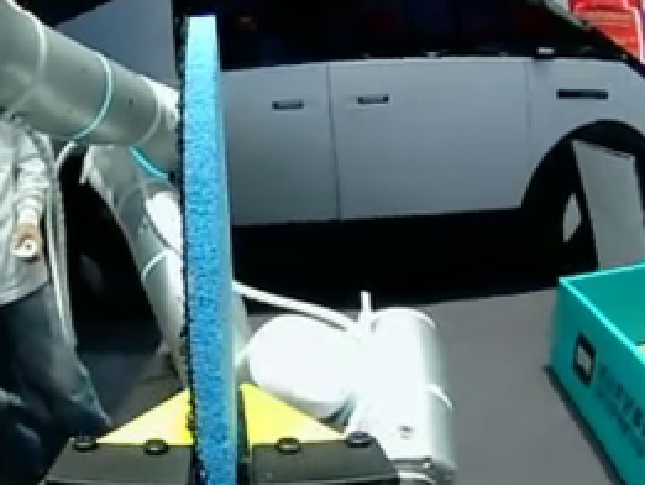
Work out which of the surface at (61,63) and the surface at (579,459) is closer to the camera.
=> The surface at (61,63).
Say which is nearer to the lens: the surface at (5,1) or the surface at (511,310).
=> The surface at (5,1).
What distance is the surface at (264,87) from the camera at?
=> About 2465 millimetres.
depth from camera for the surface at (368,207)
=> About 2625 millimetres.
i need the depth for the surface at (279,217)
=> About 2658 millimetres.
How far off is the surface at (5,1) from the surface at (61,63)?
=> About 91 millimetres.
